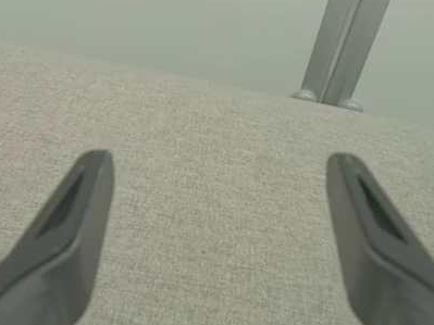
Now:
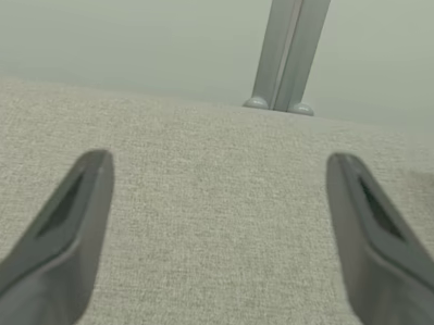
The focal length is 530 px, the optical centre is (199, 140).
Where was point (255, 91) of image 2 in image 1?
[304, 83]
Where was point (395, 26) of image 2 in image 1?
out of view
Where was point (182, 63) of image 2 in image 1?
[232, 50]
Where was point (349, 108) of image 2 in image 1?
[401, 107]
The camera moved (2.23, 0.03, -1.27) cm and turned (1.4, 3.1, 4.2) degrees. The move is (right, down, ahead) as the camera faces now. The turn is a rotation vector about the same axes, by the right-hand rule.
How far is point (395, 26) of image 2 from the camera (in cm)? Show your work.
In image 1: out of view, so can't triangulate
Estimated depth: about 75.1 cm
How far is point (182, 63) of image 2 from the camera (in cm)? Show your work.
In image 1: (232, 50)
Lens distortion: small
Without the rotation = (232, 50) rotated by (-1.4, -3.1, -4.2) degrees = (197, 62)
Parallax in x = 197 - 182 = 15 px
Pixels from centre = 197 - 199 = -2 px
Depth = (focal length * move right - pixels from centre * move ahead) / parallax = (530 * 2.23 - (-2) * (-1.27)) / 15 = (1181.9 - 2.54) / 15 = 1179.36 / 15 = 78.6 cm
